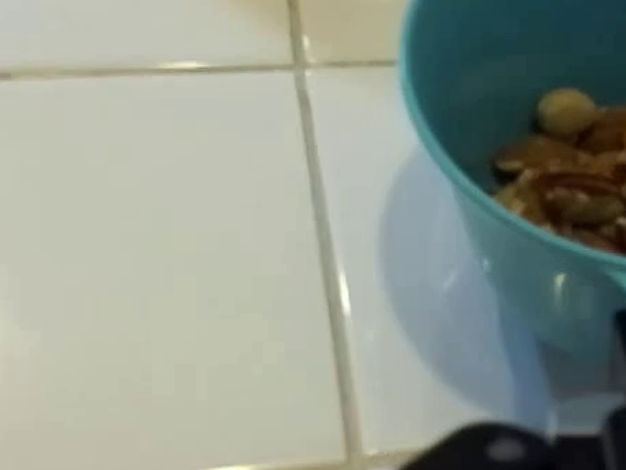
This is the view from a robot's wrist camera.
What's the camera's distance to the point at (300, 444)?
Approx. 0.213 metres

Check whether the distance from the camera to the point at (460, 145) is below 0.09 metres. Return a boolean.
False

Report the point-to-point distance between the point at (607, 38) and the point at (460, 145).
Approx. 0.043 metres

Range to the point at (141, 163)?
Approx. 0.252 metres

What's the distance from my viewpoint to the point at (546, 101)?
Approx. 0.217 metres

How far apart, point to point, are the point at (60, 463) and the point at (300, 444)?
Approx. 0.046 metres

